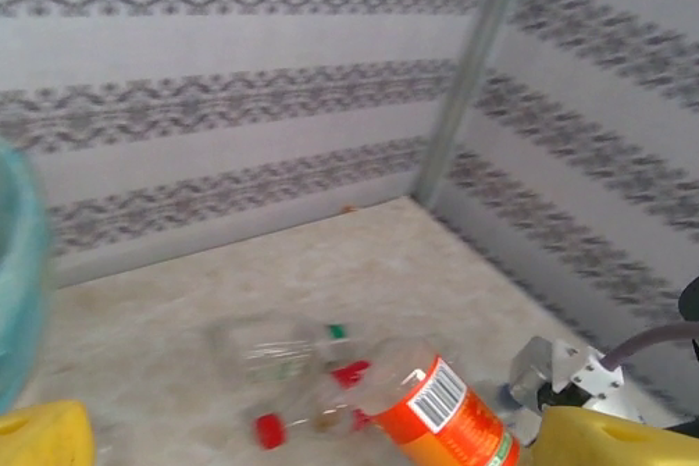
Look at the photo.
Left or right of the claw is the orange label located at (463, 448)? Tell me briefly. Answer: From the hand's current position, the orange label located at (463, 448) is to the right.
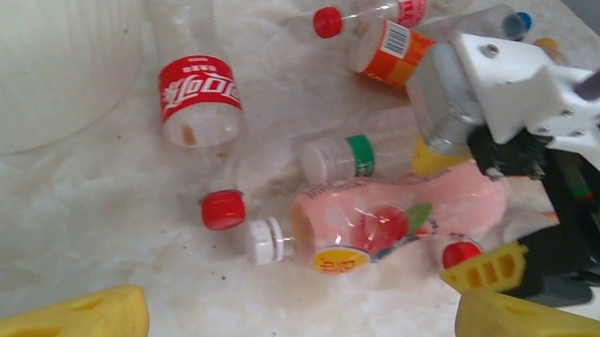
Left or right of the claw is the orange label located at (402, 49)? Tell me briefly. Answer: From the hand's current position, the orange label located at (402, 49) is to the right.
